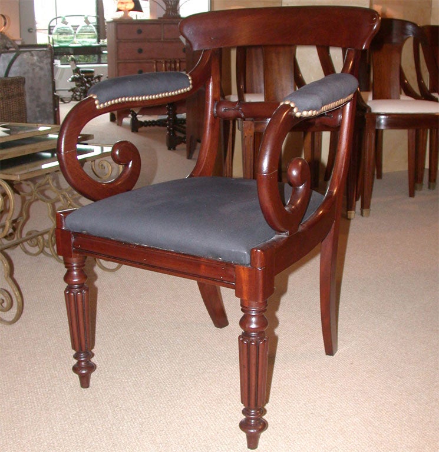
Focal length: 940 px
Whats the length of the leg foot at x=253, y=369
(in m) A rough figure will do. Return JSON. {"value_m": 0.3}
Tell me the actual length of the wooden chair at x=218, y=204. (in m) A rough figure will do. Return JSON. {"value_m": 1.0}
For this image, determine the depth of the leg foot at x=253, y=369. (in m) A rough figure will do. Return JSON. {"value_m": 2.1}
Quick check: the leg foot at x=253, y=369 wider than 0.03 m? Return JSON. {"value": true}
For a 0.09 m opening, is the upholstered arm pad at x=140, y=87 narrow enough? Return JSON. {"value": true}
